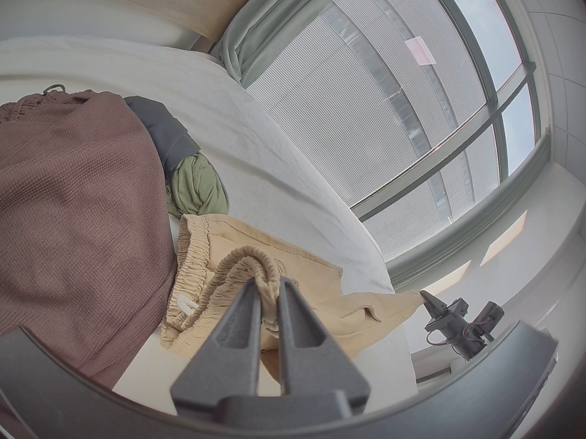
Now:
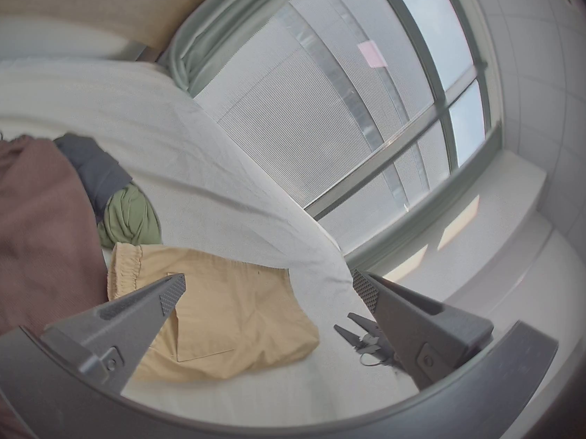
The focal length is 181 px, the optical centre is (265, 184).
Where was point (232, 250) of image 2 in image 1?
[290, 236]
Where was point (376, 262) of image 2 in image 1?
[416, 273]
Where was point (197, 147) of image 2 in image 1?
[253, 133]
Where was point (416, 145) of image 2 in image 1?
[464, 152]
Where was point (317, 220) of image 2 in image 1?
[361, 221]
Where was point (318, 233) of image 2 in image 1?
[363, 234]
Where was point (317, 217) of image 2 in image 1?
[361, 219]
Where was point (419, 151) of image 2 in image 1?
[466, 159]
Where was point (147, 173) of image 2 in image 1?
[211, 148]
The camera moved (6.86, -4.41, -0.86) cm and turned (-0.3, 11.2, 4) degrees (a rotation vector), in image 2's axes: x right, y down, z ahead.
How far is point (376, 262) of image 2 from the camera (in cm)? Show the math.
Match in image 1: (416, 273)
Lens distortion: too large to triangulate
Depth by eye ≈ 172.6 cm
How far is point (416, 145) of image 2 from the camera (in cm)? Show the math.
Match in image 1: (464, 152)
Lens distortion: too large to triangulate
Depth by eye ≈ 128.6 cm
